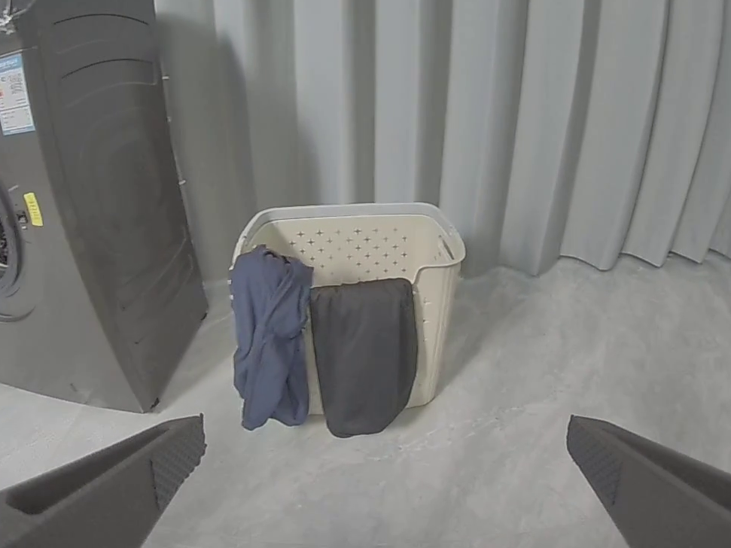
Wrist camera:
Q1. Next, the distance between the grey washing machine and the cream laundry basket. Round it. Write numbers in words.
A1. Sixty-one centimetres

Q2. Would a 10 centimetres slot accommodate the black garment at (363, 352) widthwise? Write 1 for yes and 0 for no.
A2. 0

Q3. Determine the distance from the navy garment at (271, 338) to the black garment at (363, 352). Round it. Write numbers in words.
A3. Fifteen centimetres

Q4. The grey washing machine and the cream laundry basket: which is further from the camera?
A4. The cream laundry basket

